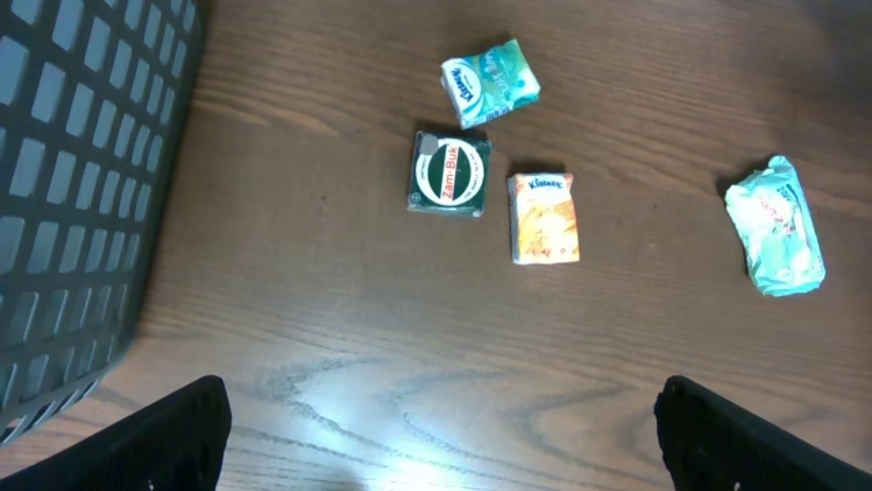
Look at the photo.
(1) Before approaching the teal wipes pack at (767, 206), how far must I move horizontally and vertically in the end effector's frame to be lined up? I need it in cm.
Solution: The gripper should go 28.3 centimeters to the right and 6.3 centimeters down.
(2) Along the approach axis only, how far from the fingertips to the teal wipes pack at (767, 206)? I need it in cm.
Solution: About 28.4 centimeters along the axis.
